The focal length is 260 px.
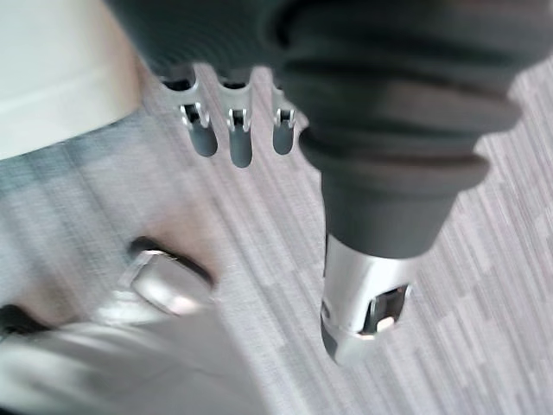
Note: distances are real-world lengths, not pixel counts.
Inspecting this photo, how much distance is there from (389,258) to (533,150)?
135.4 cm

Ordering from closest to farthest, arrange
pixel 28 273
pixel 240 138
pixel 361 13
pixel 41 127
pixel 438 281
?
1. pixel 361 13
2. pixel 240 138
3. pixel 41 127
4. pixel 28 273
5. pixel 438 281

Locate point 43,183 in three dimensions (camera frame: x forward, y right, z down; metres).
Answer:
(0.450, -0.413, -0.052)

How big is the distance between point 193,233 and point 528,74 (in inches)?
54.62

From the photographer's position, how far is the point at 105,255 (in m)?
0.470

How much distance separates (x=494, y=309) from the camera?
859 mm

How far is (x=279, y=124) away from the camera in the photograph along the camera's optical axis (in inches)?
6.34

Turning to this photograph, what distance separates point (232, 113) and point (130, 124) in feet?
1.434

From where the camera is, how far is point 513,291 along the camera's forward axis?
90.3 centimetres

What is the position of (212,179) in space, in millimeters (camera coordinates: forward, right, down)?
(538, -145, -72)

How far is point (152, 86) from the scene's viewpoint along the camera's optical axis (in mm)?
503

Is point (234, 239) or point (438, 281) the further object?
point (438, 281)

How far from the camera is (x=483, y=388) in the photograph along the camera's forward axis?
823 mm

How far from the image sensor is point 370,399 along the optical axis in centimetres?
67.1

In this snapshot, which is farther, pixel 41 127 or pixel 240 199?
pixel 240 199

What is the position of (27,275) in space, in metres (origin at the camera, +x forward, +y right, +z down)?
(0.433, -0.428, 0.102)

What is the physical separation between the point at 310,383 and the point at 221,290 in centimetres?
31.5

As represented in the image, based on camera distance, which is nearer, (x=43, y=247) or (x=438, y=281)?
(x=43, y=247)

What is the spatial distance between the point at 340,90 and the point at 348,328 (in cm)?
6.4

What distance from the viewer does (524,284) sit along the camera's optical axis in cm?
93.0

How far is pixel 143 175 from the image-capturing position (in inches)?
19.54

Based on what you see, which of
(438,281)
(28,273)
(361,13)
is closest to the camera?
(361,13)
